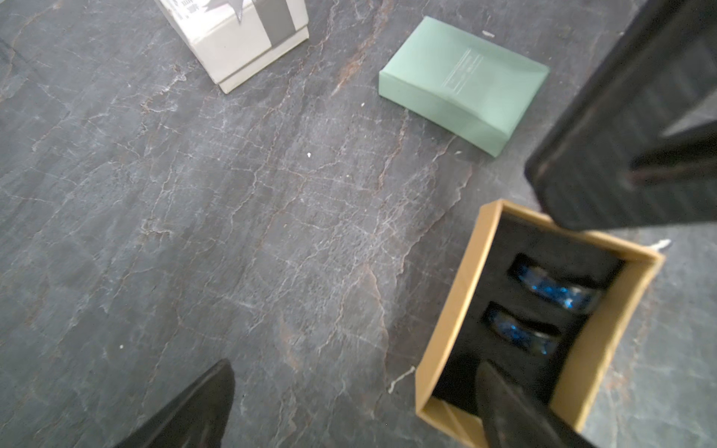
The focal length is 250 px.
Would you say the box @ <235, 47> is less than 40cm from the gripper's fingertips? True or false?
True.
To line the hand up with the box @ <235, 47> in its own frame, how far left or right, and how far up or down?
Left by 7.5cm / up by 11.0cm.
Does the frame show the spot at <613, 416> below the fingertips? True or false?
True.
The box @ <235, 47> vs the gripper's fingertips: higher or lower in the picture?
Higher.
